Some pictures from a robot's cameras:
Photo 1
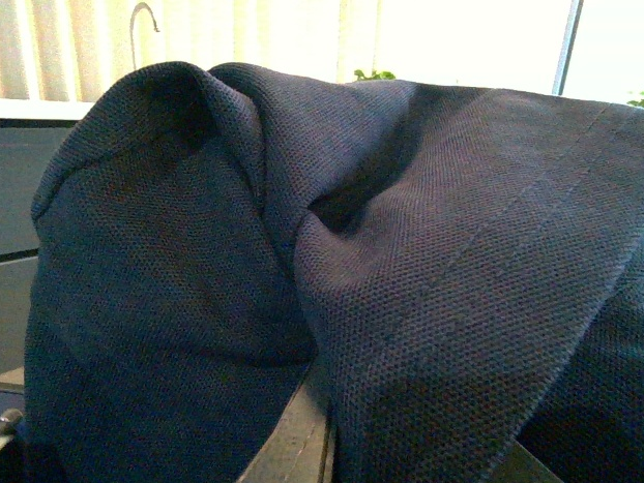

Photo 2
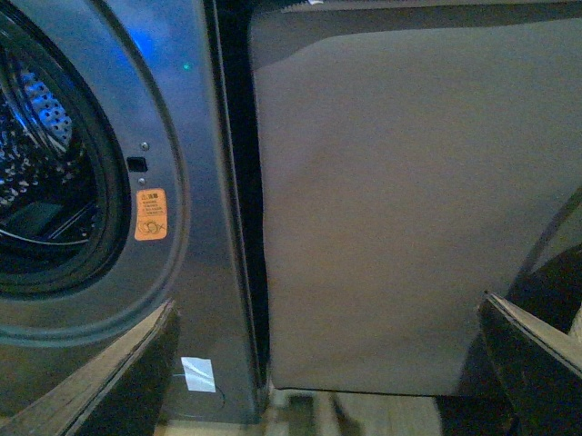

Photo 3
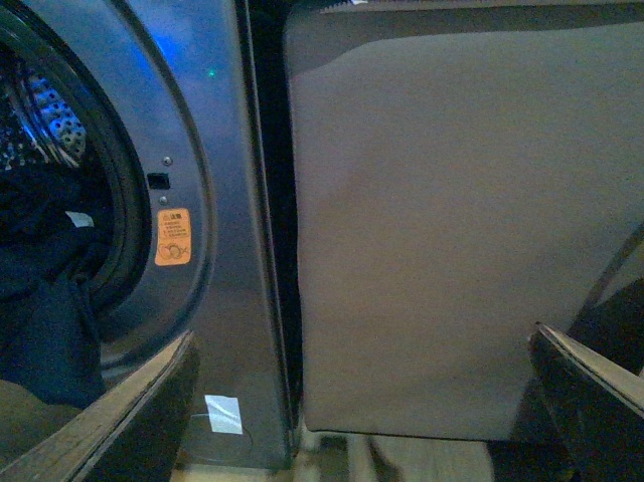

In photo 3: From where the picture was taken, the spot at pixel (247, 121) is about 0.312 meters away.
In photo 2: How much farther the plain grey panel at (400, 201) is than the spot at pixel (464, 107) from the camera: 0.055 meters.
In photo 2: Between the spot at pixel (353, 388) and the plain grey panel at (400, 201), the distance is 0.342 meters.
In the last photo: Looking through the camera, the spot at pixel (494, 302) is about 0.408 meters away.
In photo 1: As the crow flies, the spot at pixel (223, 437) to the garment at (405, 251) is 0.061 meters.
